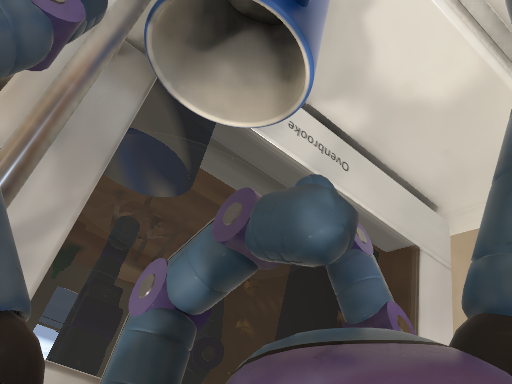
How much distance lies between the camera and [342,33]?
26.1 cm

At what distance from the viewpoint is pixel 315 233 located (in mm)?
98

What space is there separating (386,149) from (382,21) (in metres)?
0.118

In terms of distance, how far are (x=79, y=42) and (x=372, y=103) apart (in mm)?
203

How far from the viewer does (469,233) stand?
1361mm

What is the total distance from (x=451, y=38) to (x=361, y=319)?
0.613 feet

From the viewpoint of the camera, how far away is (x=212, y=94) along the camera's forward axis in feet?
0.726

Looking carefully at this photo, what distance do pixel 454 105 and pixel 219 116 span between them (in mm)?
177

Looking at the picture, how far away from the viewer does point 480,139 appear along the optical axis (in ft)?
1.001

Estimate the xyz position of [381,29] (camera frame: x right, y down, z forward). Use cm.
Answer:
(7.9, -10.3, 25.3)

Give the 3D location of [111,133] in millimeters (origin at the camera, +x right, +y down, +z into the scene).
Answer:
(-73, -30, 202)

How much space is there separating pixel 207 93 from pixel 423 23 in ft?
0.456

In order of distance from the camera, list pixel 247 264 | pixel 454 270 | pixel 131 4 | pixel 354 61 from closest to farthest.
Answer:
pixel 247 264, pixel 131 4, pixel 354 61, pixel 454 270

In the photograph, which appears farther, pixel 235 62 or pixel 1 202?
pixel 235 62

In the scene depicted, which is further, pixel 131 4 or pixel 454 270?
pixel 454 270

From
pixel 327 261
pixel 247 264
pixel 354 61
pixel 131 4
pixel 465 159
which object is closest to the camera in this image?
pixel 327 261

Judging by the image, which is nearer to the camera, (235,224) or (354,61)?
(235,224)

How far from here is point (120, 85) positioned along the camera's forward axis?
214 millimetres

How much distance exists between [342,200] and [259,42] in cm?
17.8

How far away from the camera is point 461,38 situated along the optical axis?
0.245 m

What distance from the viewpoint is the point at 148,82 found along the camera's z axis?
8.89 inches

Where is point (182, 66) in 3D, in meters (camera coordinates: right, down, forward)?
(-0.039, -0.067, 0.213)

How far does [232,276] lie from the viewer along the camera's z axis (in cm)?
12.4
